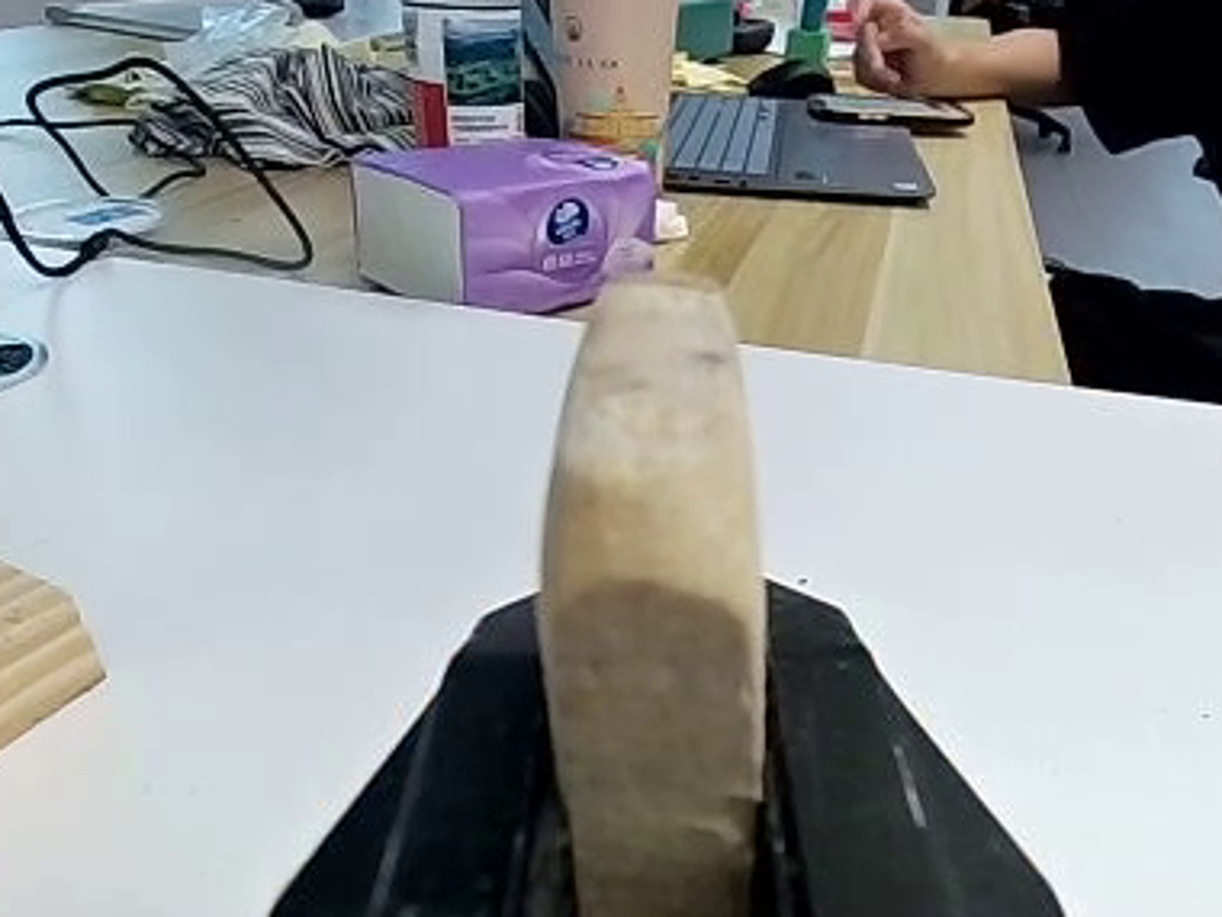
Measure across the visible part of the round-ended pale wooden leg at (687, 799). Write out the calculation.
Physical size ~ 1.2 cm
Opposite edges: (568, 800), (758, 799)
Size in the image = sqrt((758 - 568)**2 + (800 - 799)**2) = 190 px
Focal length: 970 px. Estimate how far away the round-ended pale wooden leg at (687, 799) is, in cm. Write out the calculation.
Depth = focal length * physical size / size in the image = 970 * 1.2 / 190 = 6.1 cm
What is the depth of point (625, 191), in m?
0.490
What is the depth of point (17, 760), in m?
0.200
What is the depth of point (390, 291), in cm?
49.0
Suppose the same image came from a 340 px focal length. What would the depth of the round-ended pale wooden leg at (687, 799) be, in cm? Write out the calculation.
Depth = focal length * physical size / size in the image = 340 * 1.2 / 190 = 2.1 cm
